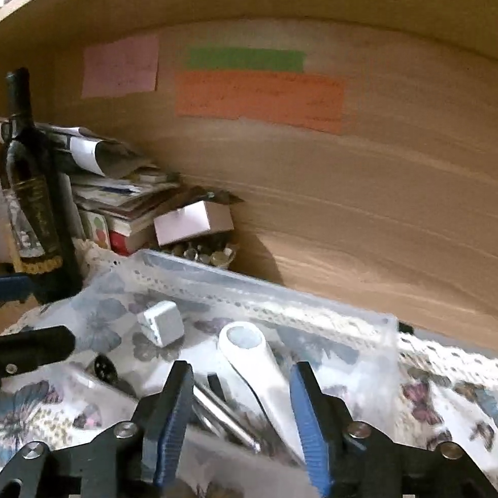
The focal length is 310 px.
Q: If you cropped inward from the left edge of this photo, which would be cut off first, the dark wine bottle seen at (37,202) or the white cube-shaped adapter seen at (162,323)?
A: the dark wine bottle
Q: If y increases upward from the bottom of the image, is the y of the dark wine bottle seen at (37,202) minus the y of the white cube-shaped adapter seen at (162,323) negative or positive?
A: positive
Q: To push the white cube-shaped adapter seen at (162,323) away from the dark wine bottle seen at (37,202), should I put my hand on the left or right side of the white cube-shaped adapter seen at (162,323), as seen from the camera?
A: left
